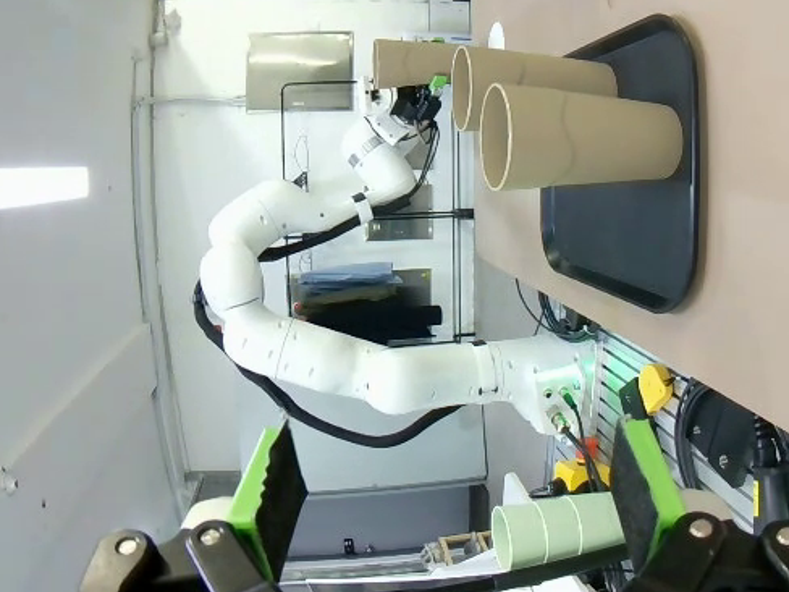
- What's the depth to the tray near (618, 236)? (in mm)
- 586 mm.
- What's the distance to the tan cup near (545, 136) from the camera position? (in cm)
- 42.5 cm.
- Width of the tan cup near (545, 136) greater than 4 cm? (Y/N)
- Y.
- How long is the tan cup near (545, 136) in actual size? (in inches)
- 6.8 in.
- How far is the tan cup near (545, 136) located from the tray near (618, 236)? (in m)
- 0.202 m.
